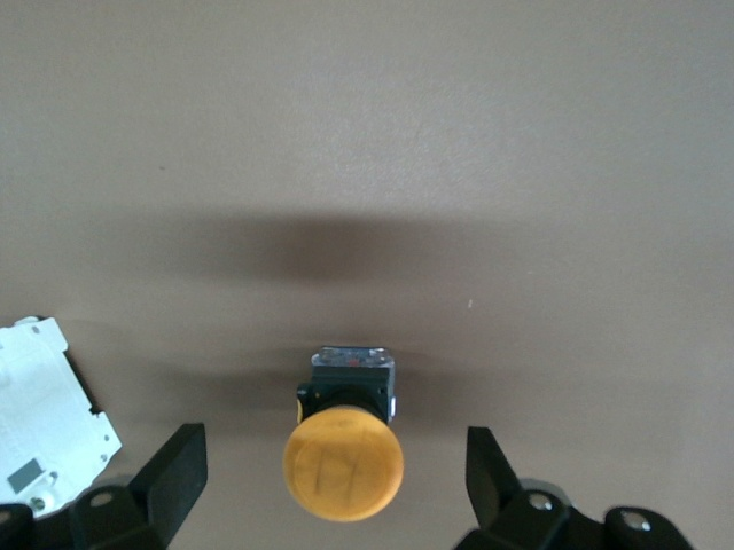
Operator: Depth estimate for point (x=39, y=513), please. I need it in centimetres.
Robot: 17.1
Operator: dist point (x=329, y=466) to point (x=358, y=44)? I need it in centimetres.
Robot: 16.7
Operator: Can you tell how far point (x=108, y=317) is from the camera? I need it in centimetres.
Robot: 20.8
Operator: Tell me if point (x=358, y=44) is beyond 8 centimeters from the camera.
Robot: yes
